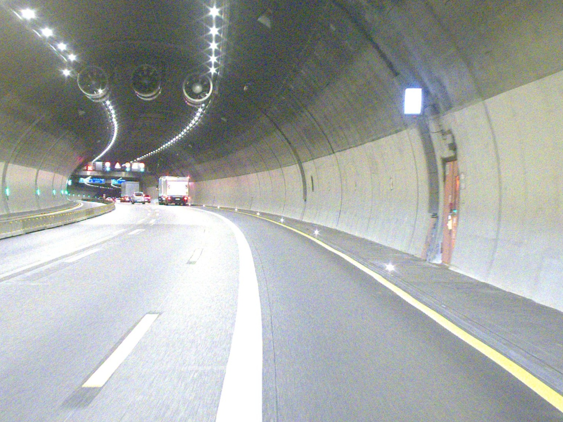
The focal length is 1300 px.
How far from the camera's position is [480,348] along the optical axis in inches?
519

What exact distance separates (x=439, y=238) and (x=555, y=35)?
510 inches

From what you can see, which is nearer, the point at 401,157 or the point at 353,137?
the point at 401,157

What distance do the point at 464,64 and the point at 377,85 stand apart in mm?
11679

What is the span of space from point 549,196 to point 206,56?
1678 inches

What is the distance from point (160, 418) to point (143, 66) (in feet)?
195

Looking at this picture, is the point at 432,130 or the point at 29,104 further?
the point at 29,104

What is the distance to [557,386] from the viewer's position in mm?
10251

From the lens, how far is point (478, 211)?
80.0 ft

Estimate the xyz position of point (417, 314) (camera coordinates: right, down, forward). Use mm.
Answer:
(1744, 1320, 16693)

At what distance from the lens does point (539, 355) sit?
483 inches

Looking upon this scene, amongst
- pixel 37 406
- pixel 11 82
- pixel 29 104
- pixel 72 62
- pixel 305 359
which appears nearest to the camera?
pixel 37 406

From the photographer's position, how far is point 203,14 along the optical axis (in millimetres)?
44859

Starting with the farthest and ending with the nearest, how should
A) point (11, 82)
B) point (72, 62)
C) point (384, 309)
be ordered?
point (72, 62) → point (11, 82) → point (384, 309)

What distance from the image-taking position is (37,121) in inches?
2869

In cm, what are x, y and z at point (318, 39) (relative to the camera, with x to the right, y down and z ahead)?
(101, -472, 3601)

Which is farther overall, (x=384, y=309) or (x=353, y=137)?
(x=353, y=137)

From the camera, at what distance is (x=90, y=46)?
5617 centimetres

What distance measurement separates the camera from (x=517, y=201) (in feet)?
68.1

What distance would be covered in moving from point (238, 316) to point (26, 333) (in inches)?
126

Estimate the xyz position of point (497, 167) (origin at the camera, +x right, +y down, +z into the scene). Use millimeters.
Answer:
(3710, -744, 22363)

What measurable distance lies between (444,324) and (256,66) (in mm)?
39822

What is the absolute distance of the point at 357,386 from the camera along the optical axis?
1063 centimetres
